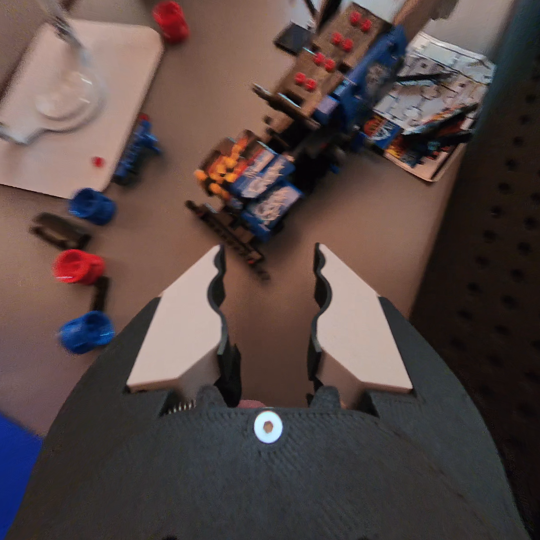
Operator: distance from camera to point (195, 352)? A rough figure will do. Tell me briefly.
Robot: The range from the camera to point (195, 352) is 7 cm.
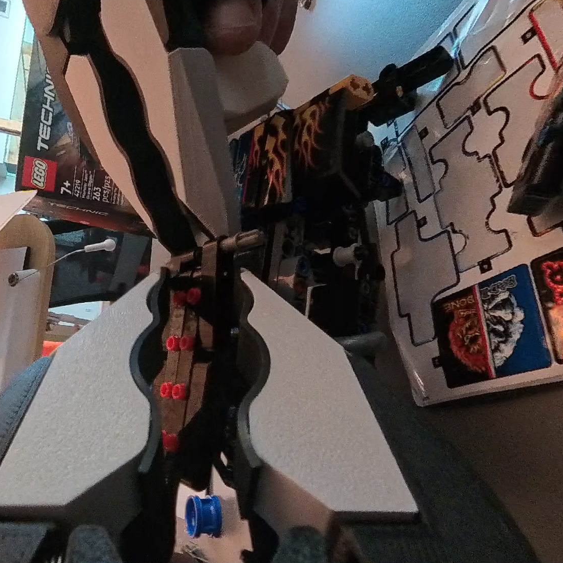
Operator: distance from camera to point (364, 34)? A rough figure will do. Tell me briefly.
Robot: The range from the camera to point (364, 34) is 24 cm.
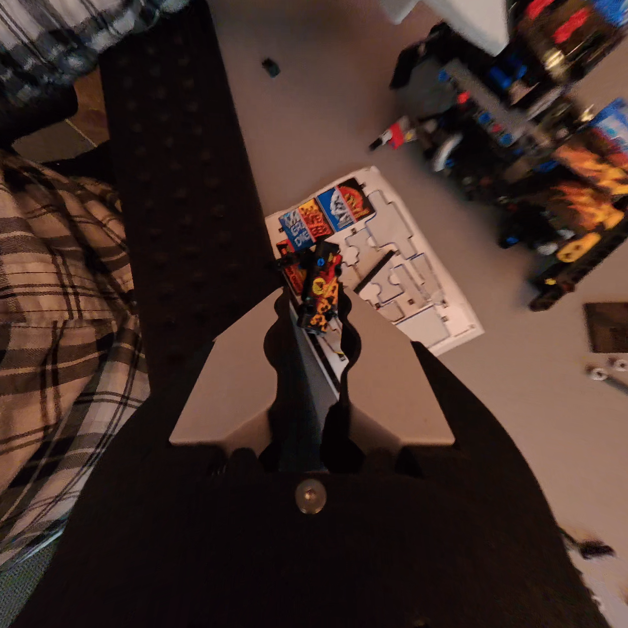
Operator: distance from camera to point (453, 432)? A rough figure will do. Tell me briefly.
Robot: The range from the camera to point (453, 432) is 6 cm.
